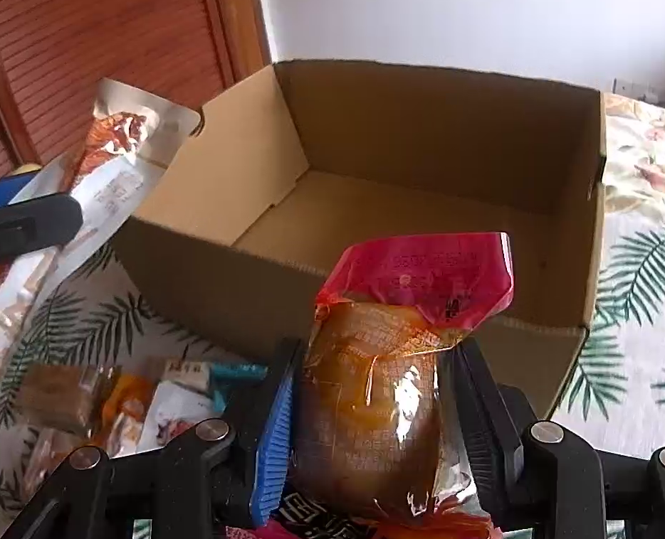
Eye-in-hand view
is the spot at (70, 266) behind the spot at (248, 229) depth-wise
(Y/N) N.
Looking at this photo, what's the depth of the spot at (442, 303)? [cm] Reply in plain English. Depth: 10.8 centimeters.
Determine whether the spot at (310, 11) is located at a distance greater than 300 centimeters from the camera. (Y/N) N.
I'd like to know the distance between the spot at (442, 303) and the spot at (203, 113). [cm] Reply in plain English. 30.1 centimeters
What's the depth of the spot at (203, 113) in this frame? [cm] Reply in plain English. Estimated at 33.8 centimeters.
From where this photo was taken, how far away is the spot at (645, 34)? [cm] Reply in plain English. It's 130.2 centimeters away.
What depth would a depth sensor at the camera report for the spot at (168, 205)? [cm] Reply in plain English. 32.6 centimeters, roughly.
